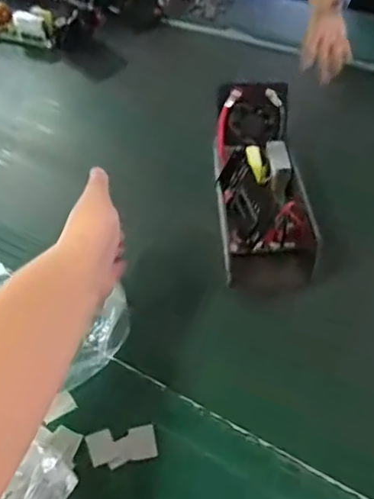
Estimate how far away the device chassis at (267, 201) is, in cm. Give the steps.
Opposite edges: (252, 82), (277, 293)
Actual size ~ 28.2 cm
Size in pixels = sqrt((277 - 252)**2 + (293 - 82)**2) = 212 px
Focal length ~ 570 px
Depth = focal length * actual size / size in pixels = 570 * 28.2 / 212 = 75.8 cm
